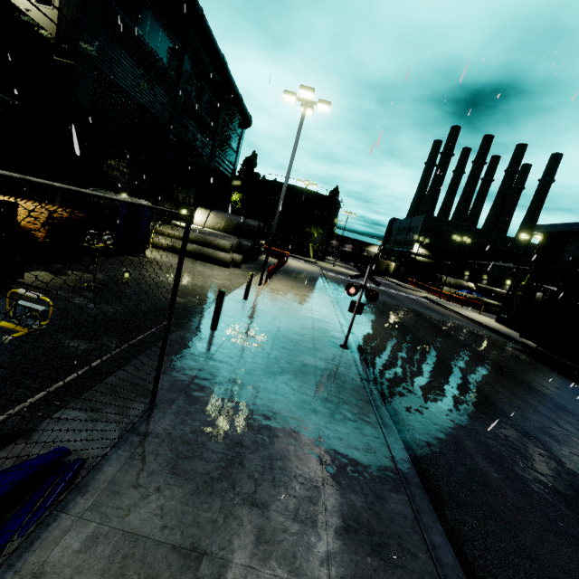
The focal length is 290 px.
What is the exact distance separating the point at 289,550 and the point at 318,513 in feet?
2.02

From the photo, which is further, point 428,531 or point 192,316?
point 192,316

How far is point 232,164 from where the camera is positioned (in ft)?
113

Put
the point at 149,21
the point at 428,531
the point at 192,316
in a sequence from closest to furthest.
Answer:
the point at 428,531 < the point at 192,316 < the point at 149,21

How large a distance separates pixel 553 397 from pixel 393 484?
11618mm

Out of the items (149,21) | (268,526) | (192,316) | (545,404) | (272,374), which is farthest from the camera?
(149,21)

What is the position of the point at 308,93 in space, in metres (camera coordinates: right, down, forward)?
(0.91, -9.21, 13.61)

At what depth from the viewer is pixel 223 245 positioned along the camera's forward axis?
797 inches

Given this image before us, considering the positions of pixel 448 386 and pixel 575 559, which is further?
pixel 448 386

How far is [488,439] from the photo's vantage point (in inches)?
273

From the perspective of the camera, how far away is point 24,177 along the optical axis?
1649 mm

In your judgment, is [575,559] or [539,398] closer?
[575,559]

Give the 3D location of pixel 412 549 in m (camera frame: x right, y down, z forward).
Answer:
(1.44, 3.04, 3.38)

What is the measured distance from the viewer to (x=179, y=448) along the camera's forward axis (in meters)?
3.90

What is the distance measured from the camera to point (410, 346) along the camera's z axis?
13211mm

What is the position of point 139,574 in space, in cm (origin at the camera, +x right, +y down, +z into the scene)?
(-129, 245, 249)

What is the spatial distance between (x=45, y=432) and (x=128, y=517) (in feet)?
5.35

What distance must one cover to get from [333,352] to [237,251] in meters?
16.8

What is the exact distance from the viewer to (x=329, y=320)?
12.8 m

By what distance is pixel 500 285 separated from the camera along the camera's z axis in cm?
4666

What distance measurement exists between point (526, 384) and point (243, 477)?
13.8 metres

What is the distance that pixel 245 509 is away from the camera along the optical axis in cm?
331

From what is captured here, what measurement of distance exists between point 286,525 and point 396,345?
424 inches
